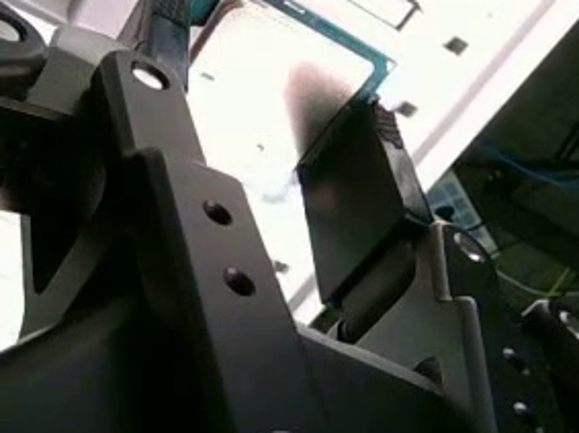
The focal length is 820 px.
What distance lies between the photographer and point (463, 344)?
104 mm

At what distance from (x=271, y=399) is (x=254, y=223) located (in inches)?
1.07

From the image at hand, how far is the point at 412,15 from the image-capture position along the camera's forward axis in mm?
372

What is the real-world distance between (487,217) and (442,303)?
143.5cm

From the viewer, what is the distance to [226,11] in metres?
0.141

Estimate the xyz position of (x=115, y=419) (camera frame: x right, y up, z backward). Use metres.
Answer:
(-0.016, -0.018, -0.071)

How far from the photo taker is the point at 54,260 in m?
0.111

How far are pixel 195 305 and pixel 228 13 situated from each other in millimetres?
77

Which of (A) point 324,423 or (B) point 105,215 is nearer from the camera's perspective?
(A) point 324,423

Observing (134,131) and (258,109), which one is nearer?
(134,131)

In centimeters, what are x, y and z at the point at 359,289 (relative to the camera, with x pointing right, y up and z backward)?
(1.2, -1.2, -14.0)

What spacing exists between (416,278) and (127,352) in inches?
2.32

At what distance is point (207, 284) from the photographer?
8.1cm

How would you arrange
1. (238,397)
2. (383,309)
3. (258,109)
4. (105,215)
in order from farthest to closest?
(258,109) → (383,309) → (105,215) → (238,397)

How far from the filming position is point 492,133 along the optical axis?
1.411 metres

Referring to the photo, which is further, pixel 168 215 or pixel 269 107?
pixel 269 107

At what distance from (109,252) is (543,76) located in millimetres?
1351

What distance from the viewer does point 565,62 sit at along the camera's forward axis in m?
1.345

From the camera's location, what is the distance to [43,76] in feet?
0.370

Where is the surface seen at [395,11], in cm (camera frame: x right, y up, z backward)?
(4.7, 9.2, -37.1)

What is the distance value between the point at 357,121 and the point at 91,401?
3.88 inches

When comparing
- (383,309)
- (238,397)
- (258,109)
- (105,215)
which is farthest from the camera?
(258,109)

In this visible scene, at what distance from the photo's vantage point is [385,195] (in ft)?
0.463
